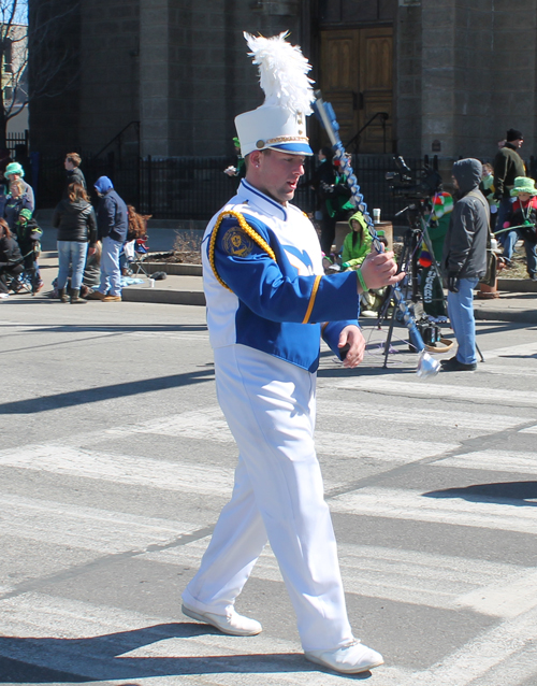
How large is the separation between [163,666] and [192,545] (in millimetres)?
1366

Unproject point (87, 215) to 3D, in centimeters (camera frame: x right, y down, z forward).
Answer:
(-259, -182, 1530)

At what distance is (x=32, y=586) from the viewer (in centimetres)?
461

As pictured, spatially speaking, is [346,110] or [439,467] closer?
[439,467]

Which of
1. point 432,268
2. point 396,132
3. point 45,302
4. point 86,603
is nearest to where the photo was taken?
point 86,603

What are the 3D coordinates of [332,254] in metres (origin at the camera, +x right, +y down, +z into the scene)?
(1.01, -1.40, 16.84)

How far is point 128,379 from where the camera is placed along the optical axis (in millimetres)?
9625

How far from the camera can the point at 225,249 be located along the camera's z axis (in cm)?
366

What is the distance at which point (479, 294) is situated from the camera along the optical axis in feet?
50.4

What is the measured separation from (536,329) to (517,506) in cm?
762

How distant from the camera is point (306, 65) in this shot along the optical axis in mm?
3971

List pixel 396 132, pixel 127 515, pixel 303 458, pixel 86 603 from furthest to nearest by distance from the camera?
1. pixel 396 132
2. pixel 127 515
3. pixel 86 603
4. pixel 303 458

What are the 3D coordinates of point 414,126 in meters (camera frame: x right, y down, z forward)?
(3.49, -5.19, 25.62)

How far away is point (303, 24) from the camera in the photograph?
89.0 feet

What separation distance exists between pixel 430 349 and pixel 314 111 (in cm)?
691

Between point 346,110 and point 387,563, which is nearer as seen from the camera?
point 387,563

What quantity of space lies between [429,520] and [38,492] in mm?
2215

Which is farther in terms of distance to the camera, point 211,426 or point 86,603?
point 211,426

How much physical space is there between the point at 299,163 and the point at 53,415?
15.7 ft

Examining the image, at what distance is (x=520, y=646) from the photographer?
3928mm

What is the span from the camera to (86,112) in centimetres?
3161

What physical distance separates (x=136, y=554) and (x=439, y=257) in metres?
8.80

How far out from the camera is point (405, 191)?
33.9 feet
